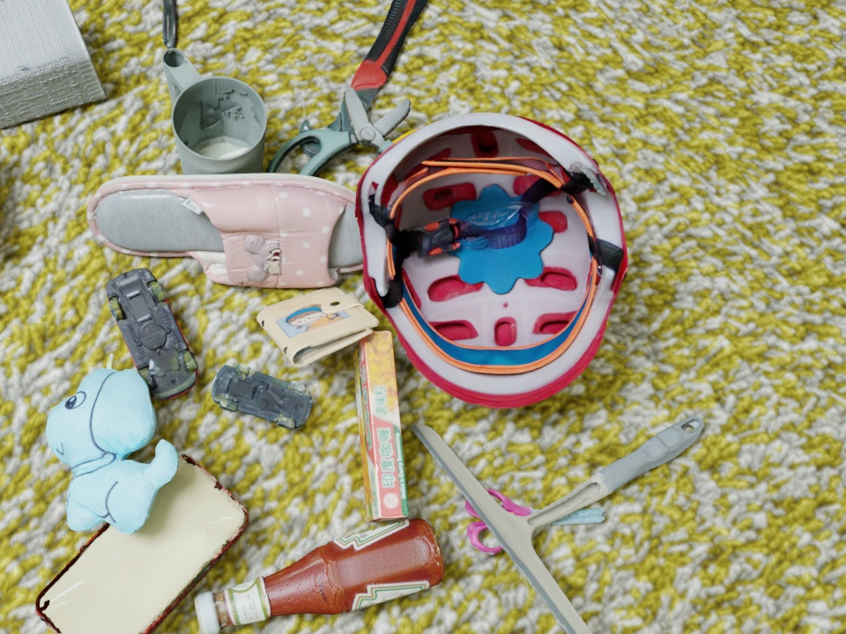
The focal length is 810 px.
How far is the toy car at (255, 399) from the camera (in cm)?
72.4
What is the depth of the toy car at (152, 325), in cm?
72.7
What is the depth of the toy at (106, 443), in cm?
66.6
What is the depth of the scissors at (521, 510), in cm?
72.6
